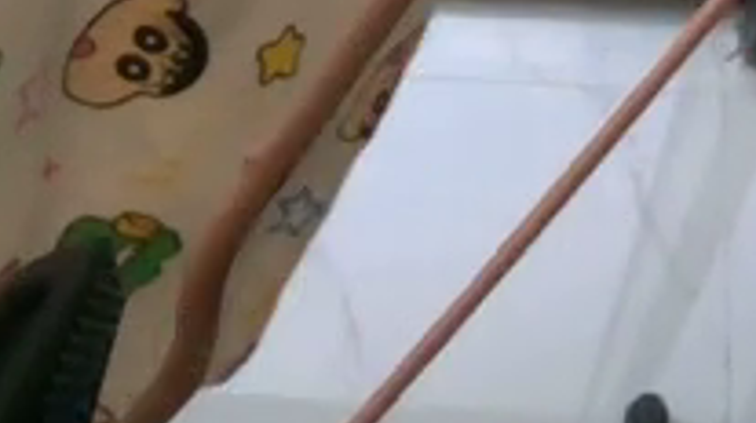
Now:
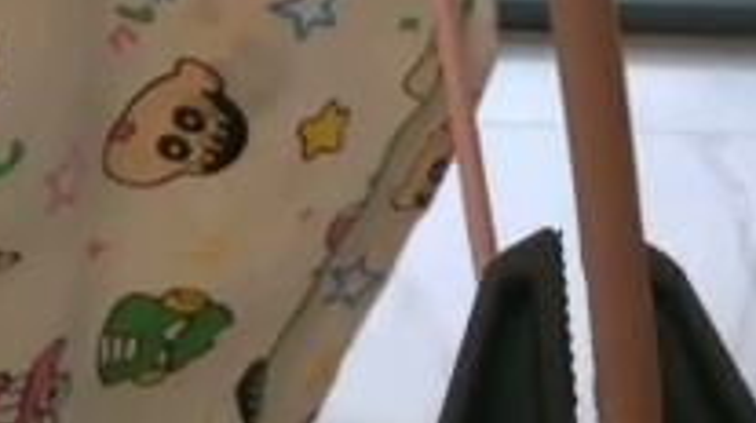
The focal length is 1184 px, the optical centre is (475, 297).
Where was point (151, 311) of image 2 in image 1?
[103, 235]
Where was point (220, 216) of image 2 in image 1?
[175, 140]
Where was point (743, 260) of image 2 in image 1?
[637, 209]
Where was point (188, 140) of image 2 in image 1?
[148, 60]
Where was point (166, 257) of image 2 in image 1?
[118, 180]
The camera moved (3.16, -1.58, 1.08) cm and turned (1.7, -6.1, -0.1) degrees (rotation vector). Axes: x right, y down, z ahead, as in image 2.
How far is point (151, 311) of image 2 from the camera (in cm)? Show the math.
In image 1: (103, 235)
Lens distortion: small
With the camera's turn undone = (103, 235) rotated by (-1.7, 6.1, 0.1) degrees = (238, 271)
Shift in x = 238 − 151 = 87 px
Pixels from centre = 238 − 475 = -237 px
Depth = (focal length × move right − pixels from centre × move ahead) ÷ shift = (1184 × 3.16 − (-237) × 1.08) ÷ 87 = (3741.44 − (-255.96)) ÷ 87 = 3997.4 ÷ 87 = 45.9 cm
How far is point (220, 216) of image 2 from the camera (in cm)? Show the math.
In image 1: (175, 140)
Lens distortion: small
With the camera's turn undone = (175, 140) rotated by (-1.7, 6.1, 0.1) degrees = (307, 178)
Shift in x = 307 − 220 = 87 px
Pixels from centre = 307 − 475 = -168 px
Depth = (focal length × move right − pixels from centre × move ahead) ÷ shift = (1184 × 3.16 − (-168) × 1.08) ÷ 87 = (3741.44 − (-181.44)) ÷ 87 = 3922.88 ÷ 87 = 45.1 cm
